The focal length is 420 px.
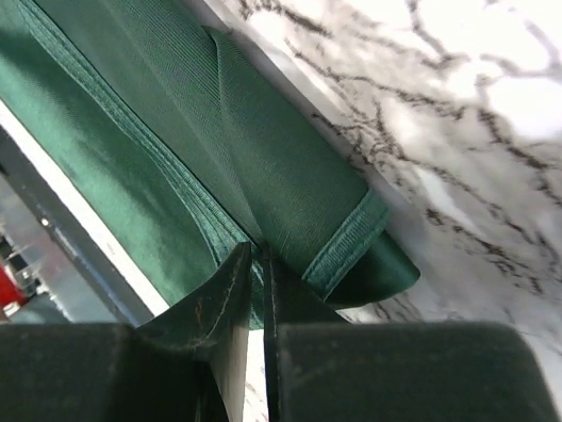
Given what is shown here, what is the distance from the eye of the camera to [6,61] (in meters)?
0.201

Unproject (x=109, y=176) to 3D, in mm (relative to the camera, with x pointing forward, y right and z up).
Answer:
(196, -81, 16)

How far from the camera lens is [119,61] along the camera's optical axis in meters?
0.139

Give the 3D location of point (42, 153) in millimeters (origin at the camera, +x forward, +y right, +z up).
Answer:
(306, -178, 42)

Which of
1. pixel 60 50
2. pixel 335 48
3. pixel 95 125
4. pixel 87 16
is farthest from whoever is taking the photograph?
pixel 95 125

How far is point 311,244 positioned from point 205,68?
55 mm

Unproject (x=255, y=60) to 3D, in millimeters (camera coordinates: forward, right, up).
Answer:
(110, -7, 40)

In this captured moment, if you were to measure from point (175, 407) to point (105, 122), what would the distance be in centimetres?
15.1

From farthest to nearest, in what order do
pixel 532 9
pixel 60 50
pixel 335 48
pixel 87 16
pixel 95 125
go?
pixel 95 125 → pixel 60 50 → pixel 87 16 → pixel 335 48 → pixel 532 9

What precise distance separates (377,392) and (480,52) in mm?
65

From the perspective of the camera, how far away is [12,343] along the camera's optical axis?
0.033 m

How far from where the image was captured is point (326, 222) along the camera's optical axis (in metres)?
0.101

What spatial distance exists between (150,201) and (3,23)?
0.110m

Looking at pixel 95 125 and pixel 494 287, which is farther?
pixel 95 125

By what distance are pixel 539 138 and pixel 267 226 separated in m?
0.064

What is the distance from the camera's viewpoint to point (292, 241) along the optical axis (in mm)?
108

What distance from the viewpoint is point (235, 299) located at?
0.108 meters

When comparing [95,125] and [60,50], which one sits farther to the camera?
[95,125]

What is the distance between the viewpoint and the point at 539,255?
0.087 m

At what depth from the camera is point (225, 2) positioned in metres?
0.105

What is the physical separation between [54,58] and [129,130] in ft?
0.151

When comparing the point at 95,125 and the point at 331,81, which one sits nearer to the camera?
the point at 331,81

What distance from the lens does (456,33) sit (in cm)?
7.4
